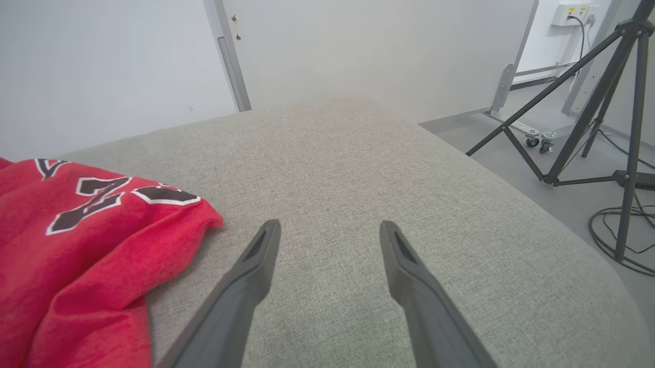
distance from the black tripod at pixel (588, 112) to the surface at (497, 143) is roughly 46.0 centimeters
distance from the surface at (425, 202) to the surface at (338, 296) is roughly 11.3 centimeters
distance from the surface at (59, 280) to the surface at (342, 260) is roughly 16.1 centimeters
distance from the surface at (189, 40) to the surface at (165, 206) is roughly 49.0 centimeters
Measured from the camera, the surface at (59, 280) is 12.4 centimeters away.
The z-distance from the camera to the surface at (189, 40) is 50.4 centimeters.
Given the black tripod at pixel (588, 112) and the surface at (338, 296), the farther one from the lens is the black tripod at pixel (588, 112).
